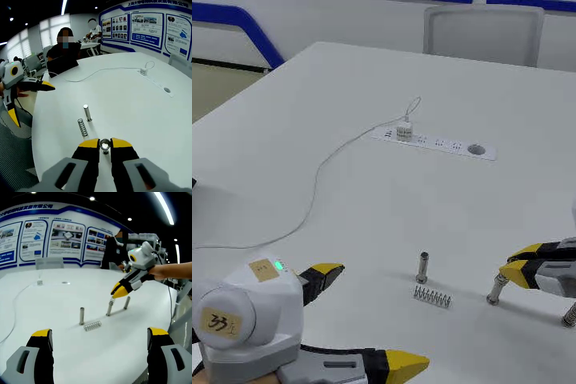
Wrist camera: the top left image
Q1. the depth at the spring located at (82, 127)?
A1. 21.1cm

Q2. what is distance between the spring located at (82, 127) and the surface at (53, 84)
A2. 33.7cm

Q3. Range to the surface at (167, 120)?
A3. 18.9cm

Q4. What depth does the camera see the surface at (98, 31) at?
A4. 196.5cm

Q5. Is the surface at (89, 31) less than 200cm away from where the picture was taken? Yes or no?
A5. no

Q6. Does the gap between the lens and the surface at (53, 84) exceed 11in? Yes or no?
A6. yes

